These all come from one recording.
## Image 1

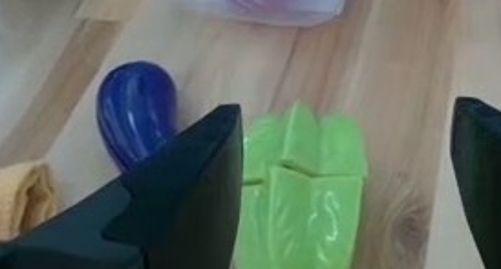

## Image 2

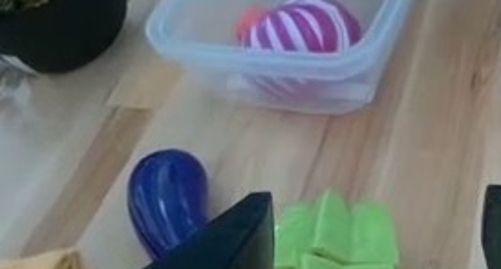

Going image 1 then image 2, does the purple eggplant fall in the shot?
yes
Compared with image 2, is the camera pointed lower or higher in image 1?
lower
